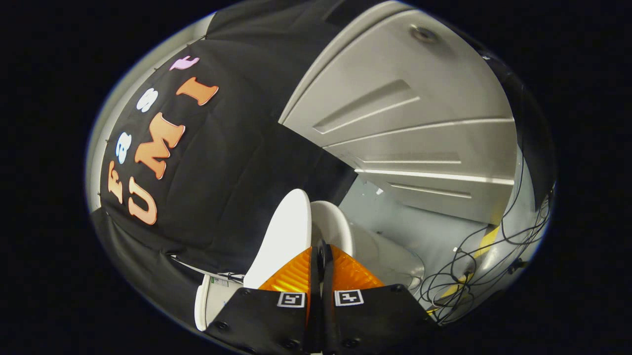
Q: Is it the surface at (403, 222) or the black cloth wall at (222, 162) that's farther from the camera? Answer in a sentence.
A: Comparing the surface at (403, 222) with the black cloth wall at (222, 162), the object at greater depth is the black cloth wall at (222, 162).
